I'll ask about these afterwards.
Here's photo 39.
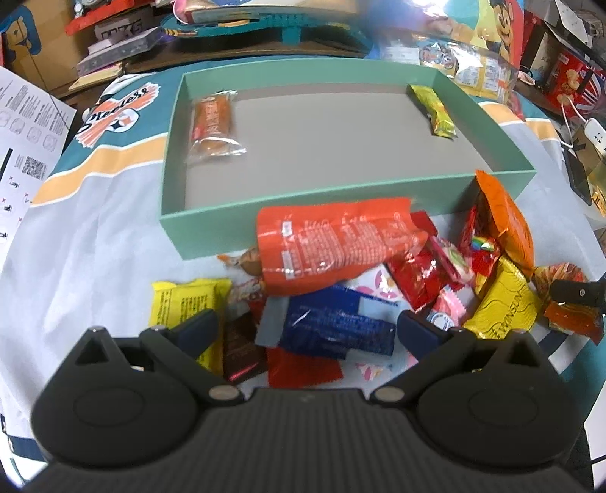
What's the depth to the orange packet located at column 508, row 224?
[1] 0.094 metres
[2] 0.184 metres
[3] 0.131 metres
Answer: [2] 0.184 metres
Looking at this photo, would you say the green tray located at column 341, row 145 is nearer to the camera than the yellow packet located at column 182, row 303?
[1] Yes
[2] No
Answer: [2] No
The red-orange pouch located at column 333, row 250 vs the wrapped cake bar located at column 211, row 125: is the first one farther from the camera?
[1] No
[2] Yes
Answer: [1] No
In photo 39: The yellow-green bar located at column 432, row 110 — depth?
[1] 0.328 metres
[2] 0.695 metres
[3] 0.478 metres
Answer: [1] 0.328 metres
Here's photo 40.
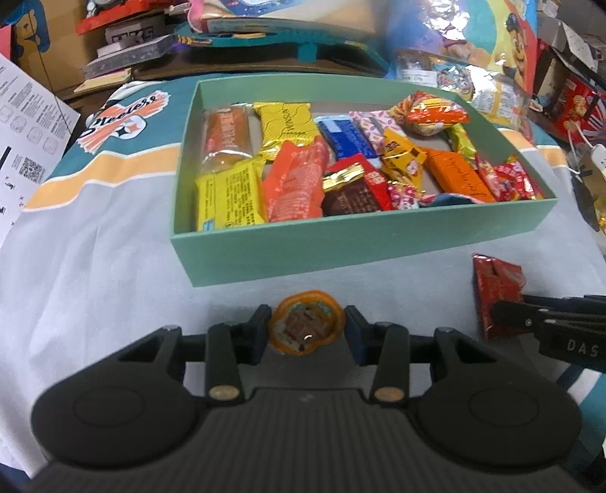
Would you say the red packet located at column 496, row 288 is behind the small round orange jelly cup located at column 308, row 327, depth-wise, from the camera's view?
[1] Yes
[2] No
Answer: [1] Yes
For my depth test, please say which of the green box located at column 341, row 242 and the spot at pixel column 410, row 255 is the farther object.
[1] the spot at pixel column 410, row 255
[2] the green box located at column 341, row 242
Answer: [1] the spot at pixel column 410, row 255
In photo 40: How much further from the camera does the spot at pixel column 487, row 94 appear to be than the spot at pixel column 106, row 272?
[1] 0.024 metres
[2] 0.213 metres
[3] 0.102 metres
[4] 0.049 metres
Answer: [2] 0.213 metres
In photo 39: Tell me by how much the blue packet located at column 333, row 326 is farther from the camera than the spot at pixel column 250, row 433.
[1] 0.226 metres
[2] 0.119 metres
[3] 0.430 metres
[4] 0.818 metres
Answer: [2] 0.119 metres
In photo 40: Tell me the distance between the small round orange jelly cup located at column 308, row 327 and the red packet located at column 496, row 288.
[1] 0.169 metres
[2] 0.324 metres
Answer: [1] 0.169 metres
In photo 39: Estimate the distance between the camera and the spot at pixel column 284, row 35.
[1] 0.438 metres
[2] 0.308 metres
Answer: [1] 0.438 metres
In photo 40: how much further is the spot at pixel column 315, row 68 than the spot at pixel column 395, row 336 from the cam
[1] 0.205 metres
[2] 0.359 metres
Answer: [2] 0.359 metres
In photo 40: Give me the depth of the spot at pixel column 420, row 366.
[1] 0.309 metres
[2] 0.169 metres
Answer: [2] 0.169 metres
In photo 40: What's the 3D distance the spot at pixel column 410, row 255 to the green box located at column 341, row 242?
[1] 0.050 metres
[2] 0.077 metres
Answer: [2] 0.077 metres
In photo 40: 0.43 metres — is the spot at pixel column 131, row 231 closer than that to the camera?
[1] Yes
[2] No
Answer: [1] Yes
